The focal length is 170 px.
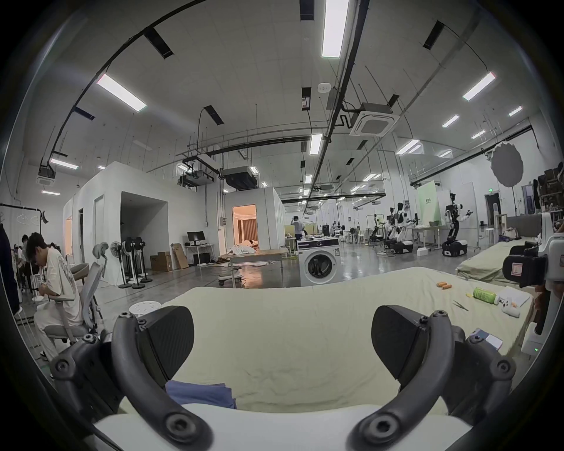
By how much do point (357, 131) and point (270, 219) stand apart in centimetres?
499.3

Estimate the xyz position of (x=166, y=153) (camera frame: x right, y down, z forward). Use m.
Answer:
(-5.620, -3.513, 6.326)

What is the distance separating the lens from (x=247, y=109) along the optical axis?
4.833 metres

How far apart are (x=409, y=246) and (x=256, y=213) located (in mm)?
6148

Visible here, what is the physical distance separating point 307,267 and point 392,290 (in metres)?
1.486

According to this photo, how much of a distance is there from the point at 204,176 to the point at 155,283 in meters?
4.385

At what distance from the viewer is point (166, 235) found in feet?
15.518

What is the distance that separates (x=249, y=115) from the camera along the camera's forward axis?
17.044 ft

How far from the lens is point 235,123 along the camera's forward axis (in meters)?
5.488

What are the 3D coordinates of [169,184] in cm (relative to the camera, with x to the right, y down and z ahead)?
(-400.1, -144.6, 490.9)

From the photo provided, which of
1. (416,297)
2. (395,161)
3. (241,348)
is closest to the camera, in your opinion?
(241,348)

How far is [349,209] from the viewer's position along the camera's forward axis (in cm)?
845.6

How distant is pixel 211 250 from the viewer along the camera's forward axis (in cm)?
666.5

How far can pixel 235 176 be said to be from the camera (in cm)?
603.4

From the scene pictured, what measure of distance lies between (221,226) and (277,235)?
250.5cm

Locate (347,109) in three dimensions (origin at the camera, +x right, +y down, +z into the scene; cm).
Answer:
(142.7, -253.9, 289.9)

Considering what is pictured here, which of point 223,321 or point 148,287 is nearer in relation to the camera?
point 223,321

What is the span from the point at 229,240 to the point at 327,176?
266.56 inches

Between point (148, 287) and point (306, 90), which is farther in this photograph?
point (306, 90)

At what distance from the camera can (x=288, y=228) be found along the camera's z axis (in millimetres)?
8003

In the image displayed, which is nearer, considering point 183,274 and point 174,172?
point 183,274

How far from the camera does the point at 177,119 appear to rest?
4.439 metres

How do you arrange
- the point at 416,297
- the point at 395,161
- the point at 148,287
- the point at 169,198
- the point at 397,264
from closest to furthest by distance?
1. the point at 416,297
2. the point at 148,287
3. the point at 397,264
4. the point at 169,198
5. the point at 395,161
